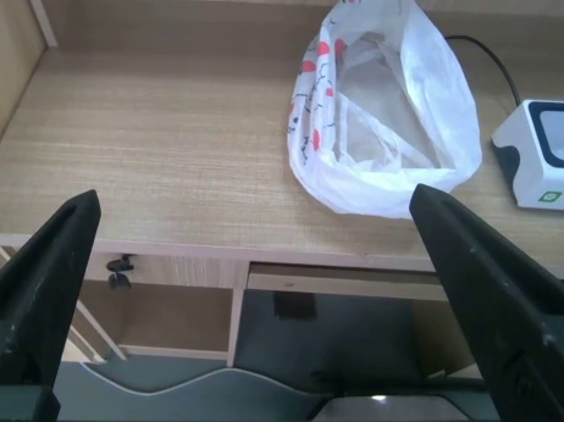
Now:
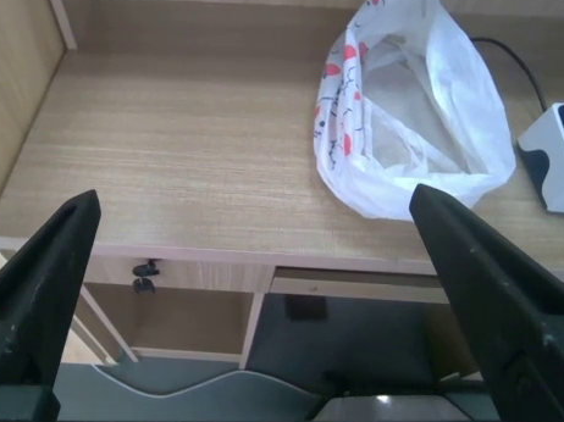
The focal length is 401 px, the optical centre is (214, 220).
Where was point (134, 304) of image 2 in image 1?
[120, 301]
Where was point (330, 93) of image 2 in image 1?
[304, 89]
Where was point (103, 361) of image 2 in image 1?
[90, 359]
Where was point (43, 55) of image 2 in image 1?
[22, 52]
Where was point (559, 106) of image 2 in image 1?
[529, 103]
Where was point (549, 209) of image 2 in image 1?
[520, 204]
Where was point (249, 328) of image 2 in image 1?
[233, 325]
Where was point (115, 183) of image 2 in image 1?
[90, 179]
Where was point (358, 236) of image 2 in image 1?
[329, 230]
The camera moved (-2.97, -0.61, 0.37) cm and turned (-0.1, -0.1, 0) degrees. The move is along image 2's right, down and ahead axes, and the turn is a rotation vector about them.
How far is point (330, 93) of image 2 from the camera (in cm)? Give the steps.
Match in image 1: (304, 89)
Lens distortion: small
Corrected for the turn = (304, 89) rotated by (0.1, 0.1, 0) degrees = (305, 88)
Parallax in x = 305 - 330 = -25 px
Pixels from centre = 305 - 214 = 91 px
Depth = (focal length · move right - pixels from centre · move ahead) / parallax = (401 · (-2.97) - 91 · 0.37) / (-25) = (-1190.97 - 33.67) / (-25) = -1224.64 / (-25) = 49.0 cm
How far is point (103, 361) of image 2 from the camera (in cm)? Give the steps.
Match in image 1: (90, 359)
Lens distortion: small
Corrected for the turn = (90, 359) rotated by (0.1, 0.1, 0) degrees = (91, 358)
Parallax in x = 91 - 103 = -12 px
Pixels from centre = 91 - 214 = -123 px
Depth = (focal length · move right - pixels from centre · move ahead) / parallax = (401 · (-2.97) - (-123) · 0.37) / (-12) = (-1190.97 - (-45.51)) / (-12) = -1145.46 / (-12) = 95.5 cm
